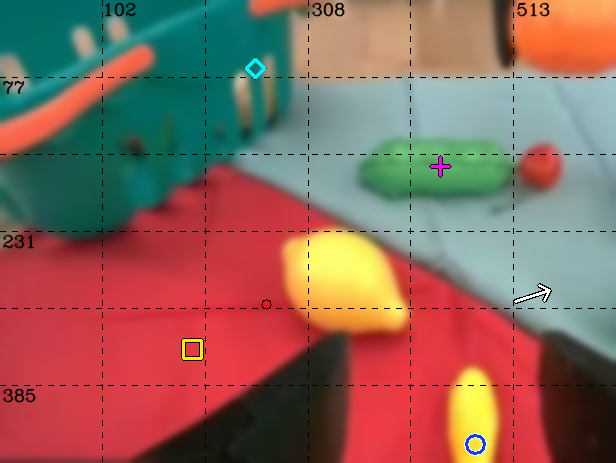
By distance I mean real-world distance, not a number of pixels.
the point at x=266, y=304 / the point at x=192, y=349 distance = 3.8 cm
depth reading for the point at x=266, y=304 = 26.0 cm
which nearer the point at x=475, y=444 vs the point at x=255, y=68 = the point at x=475, y=444
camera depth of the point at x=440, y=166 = 30.1 cm
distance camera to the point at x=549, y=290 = 24.1 cm
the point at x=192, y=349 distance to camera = 24.4 cm
